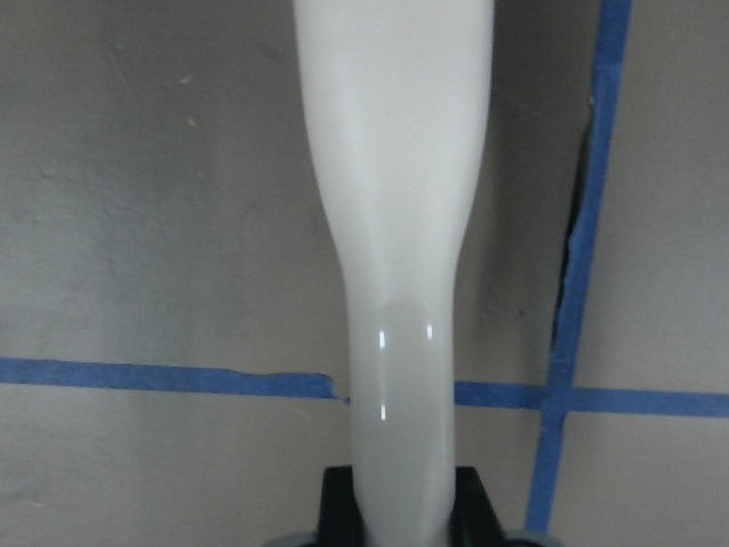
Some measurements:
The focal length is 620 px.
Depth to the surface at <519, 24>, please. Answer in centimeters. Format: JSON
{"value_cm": 19.6}
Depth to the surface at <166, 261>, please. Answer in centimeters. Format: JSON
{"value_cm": 21.4}
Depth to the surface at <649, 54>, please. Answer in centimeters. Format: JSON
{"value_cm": 20.1}
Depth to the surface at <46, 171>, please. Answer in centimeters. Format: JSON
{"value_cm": 20.5}
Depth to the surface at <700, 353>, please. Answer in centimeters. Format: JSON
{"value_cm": 23.0}
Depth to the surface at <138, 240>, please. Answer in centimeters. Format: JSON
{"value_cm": 21.2}
